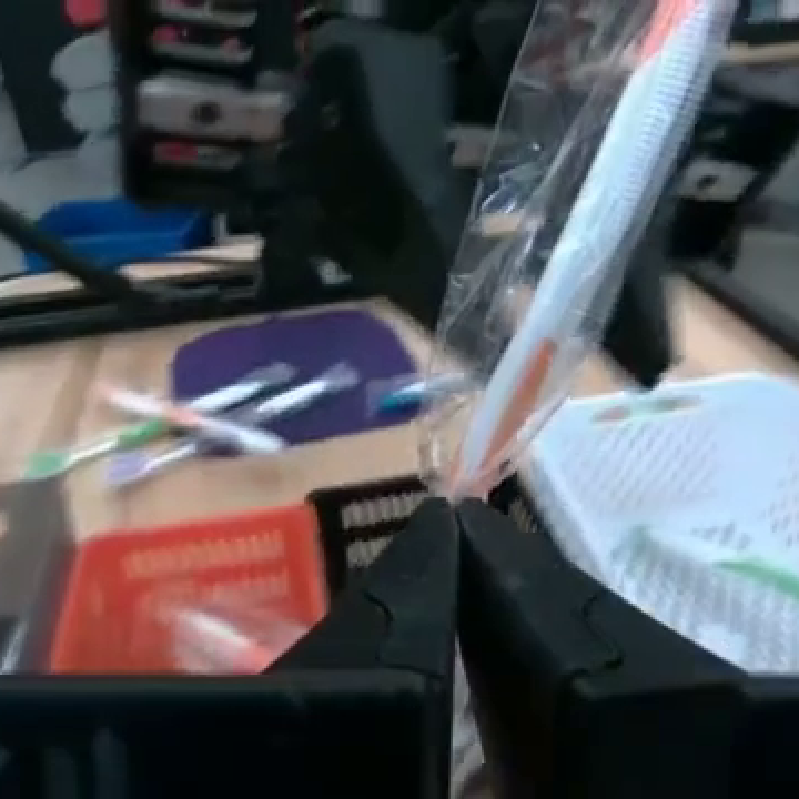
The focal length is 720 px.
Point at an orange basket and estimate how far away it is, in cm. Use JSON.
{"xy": [245, 558], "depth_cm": 35.9}
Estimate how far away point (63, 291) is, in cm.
68.9
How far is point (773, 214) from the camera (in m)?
2.92
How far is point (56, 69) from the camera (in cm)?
236.2
